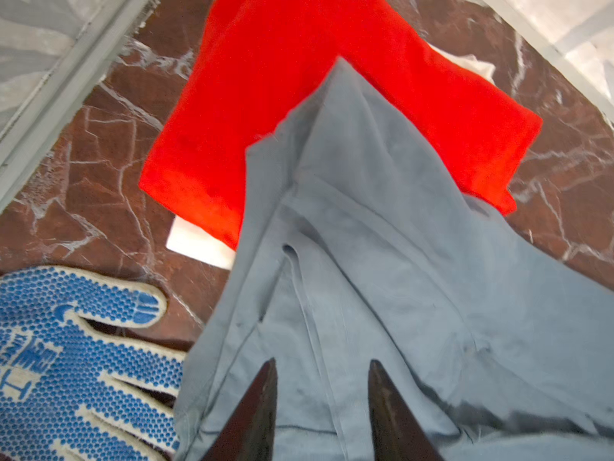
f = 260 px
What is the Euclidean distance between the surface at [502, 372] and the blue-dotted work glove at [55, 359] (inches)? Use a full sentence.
The surface at [502, 372] and the blue-dotted work glove at [55, 359] are 15.2 inches apart.

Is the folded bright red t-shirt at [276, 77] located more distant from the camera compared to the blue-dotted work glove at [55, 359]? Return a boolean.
False

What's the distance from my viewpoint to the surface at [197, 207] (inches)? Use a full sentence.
The depth of the surface at [197, 207] is 6.9 inches.

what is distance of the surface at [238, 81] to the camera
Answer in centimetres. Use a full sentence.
The distance between the lens and the surface at [238, 81] is 17.3 centimetres.

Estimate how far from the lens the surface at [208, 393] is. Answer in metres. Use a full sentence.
The range from the camera to the surface at [208, 393] is 0.197 metres.

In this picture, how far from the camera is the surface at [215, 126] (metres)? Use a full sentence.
The depth of the surface at [215, 126] is 0.173 metres.

